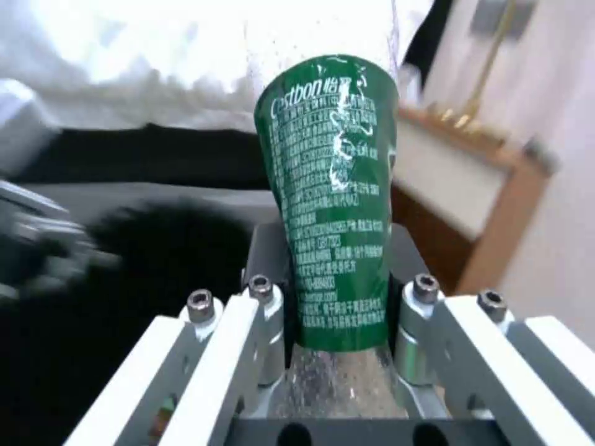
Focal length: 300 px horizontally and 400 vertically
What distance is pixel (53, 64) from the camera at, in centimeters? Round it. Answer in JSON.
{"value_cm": 47}

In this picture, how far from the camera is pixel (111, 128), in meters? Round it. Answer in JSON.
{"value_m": 0.56}

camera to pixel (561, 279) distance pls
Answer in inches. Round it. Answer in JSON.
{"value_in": 35}

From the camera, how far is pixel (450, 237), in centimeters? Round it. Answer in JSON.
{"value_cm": 93}

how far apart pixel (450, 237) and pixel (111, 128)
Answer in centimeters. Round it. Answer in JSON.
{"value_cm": 92}

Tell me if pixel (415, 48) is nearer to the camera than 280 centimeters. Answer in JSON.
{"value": true}

